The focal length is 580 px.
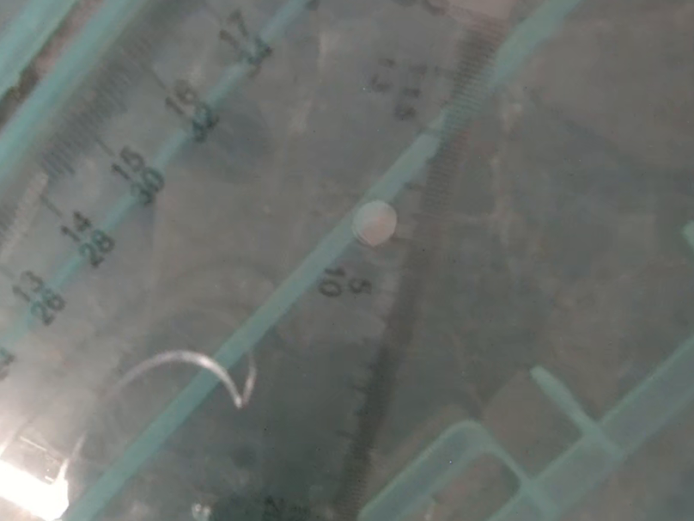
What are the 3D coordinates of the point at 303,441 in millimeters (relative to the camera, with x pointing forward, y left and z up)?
(90, 7, -27)

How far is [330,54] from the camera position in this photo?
0.080 metres

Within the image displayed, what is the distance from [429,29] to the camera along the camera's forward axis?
83 millimetres

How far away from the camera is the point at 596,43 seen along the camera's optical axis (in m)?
0.087

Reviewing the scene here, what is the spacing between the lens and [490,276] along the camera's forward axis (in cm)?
9.1

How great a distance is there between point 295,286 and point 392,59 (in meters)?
0.032

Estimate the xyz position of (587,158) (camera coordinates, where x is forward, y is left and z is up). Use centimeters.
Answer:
(9.0, -3.3, 1.3)

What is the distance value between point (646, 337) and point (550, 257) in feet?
0.068

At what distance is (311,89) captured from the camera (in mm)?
81

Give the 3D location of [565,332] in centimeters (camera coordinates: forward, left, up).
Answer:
(9.5, -3.3, -1.1)

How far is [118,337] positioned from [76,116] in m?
0.030

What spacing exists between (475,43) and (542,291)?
0.115 feet

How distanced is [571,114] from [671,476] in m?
0.059

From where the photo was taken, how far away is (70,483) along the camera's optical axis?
0.272 feet

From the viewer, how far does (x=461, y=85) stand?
0.278 feet

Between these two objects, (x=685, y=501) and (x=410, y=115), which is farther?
(x=685, y=501)

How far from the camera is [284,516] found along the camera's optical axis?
91 mm

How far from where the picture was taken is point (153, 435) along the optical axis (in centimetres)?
8.5

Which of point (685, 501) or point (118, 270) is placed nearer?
point (118, 270)

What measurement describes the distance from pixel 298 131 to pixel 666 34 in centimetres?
5.2

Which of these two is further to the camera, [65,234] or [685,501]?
[685,501]
